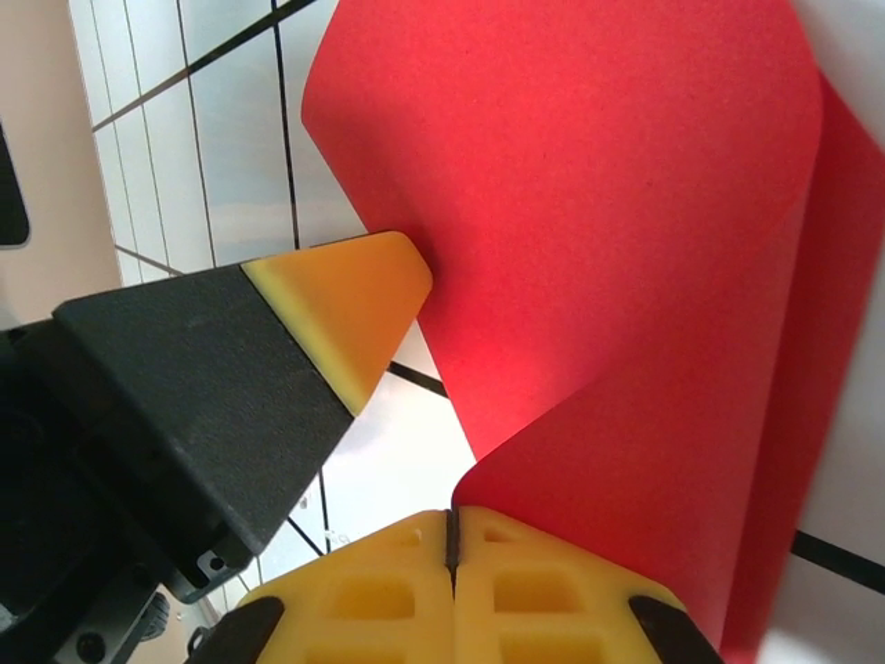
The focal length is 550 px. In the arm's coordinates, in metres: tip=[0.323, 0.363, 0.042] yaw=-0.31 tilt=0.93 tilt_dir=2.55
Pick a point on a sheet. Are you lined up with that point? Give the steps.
Sheet: at (622, 249)
Going straight down, the gripper lands at: (563, 487)
Error right in the image ≈ 0.012 m
Error up in the image ≈ 0.048 m
Image right, in the arm's axes = (cos(yaw), sin(yaw)) = (cos(-0.31), sin(-0.31)) = (0.952, -0.305)
Image up, in the arm's axes = (-sin(yaw), cos(yaw)) = (0.305, 0.952)
Move = error right · image right + error up · image up = 0.012 · (0.952, -0.305) + 0.048 · (0.305, 0.952) = (0.026, 0.042) m
New position = tip + move = (0.323, 0.363) + (0.026, 0.042) = (0.349, 0.405) m
Length of the move = √(0.026² + 0.042²) = 0.049 m
Lined up (within 0.02 m)? 0.049 ≥ 0.02, so no
